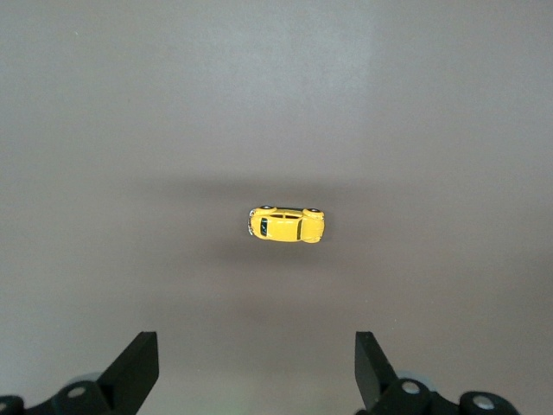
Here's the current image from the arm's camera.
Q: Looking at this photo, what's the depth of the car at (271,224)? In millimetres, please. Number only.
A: 465
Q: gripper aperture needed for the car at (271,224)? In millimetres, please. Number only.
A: 48
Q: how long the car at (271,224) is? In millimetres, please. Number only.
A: 108
